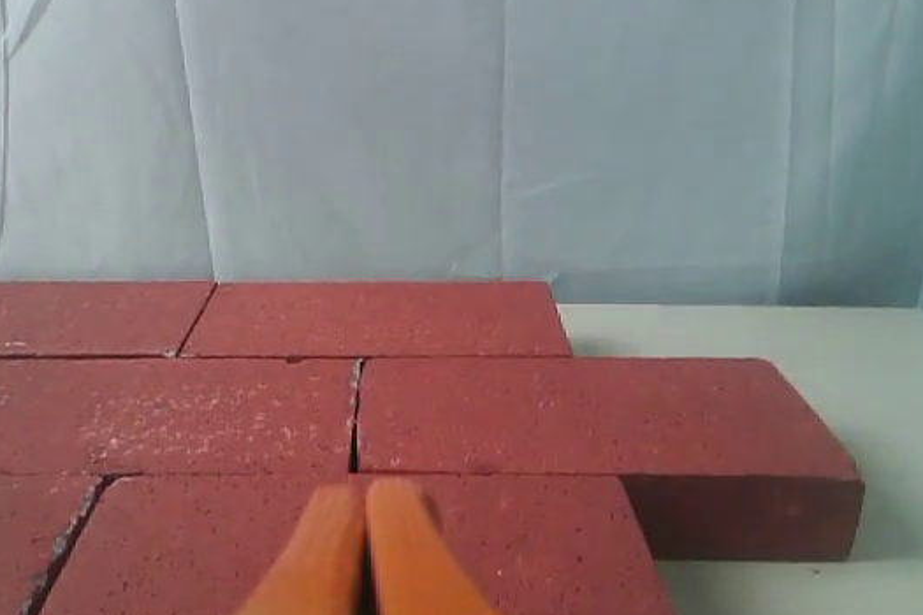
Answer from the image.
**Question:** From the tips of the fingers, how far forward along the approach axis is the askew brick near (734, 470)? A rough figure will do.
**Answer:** 25 cm

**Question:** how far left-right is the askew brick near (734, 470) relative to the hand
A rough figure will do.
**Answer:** Right: 17 cm

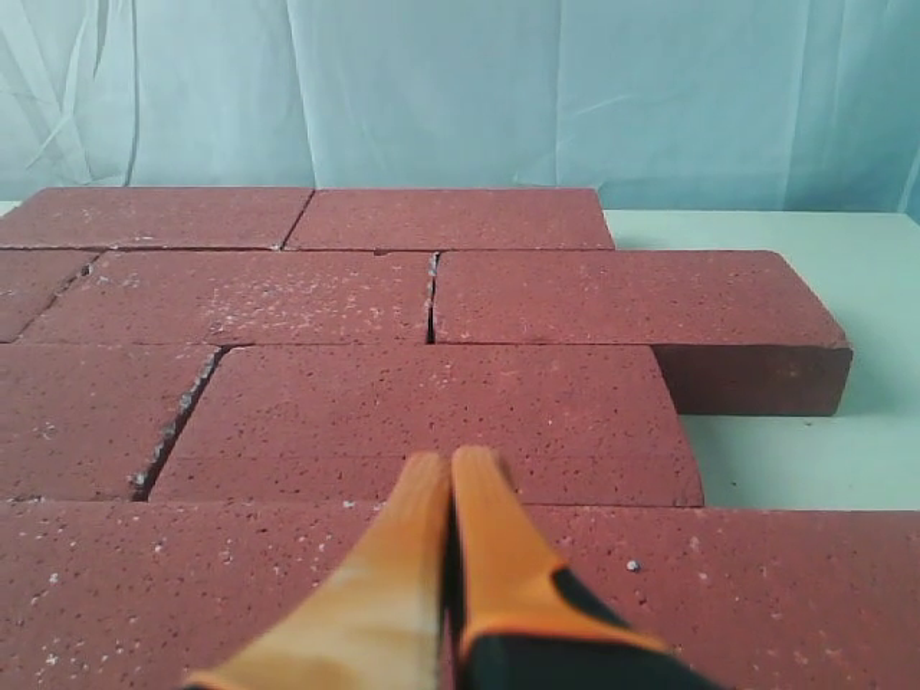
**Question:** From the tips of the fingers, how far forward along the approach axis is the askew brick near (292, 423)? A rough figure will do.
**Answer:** 20 cm

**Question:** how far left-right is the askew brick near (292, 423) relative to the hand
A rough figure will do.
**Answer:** Left: 8 cm

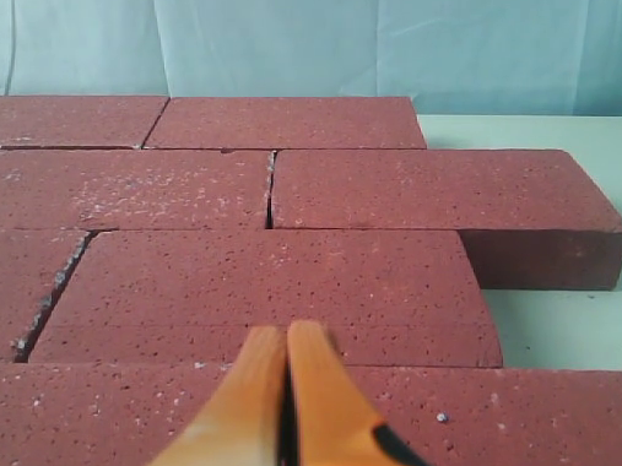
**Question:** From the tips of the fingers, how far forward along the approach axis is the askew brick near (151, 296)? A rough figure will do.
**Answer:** 20 cm

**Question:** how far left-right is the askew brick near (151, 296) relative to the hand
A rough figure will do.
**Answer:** Left: 8 cm

